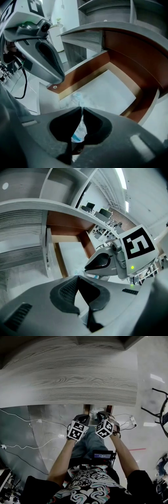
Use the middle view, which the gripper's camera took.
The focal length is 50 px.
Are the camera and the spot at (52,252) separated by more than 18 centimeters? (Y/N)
N
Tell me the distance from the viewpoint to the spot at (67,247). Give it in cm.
roughly 18.7 centimeters
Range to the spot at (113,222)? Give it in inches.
roughly 73.3 inches
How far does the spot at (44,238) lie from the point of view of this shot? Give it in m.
roughly 0.120 meters
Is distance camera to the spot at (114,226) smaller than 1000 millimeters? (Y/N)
N
